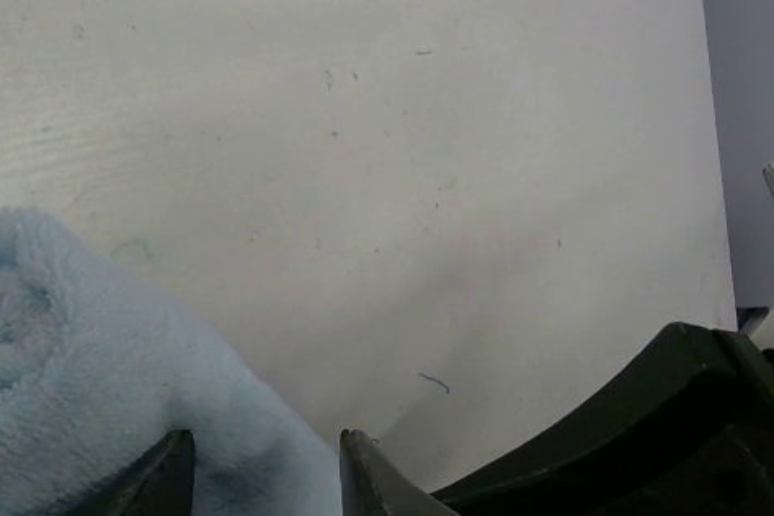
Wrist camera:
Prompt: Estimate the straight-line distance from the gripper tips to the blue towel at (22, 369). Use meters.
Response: 0.056

